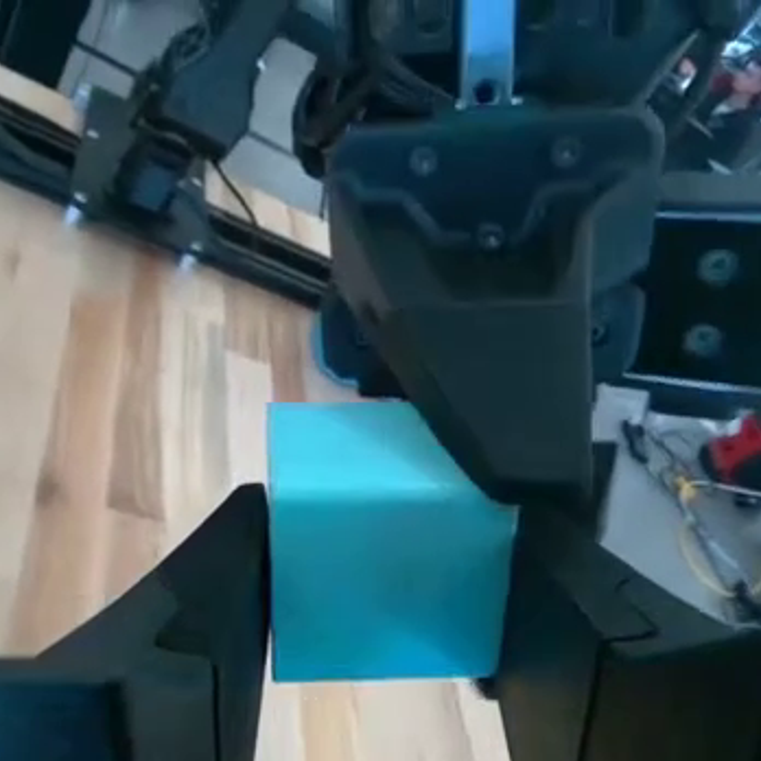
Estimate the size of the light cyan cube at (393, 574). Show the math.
Real span ~ 4.1 cm
Edge pixels: (389, 402), (396, 677)
Span in pixels = sqrt((396 - 389)**2 + (677 - 402)**2) = 275 px
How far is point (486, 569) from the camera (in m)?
0.091
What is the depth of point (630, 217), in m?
0.129
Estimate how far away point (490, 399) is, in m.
0.097
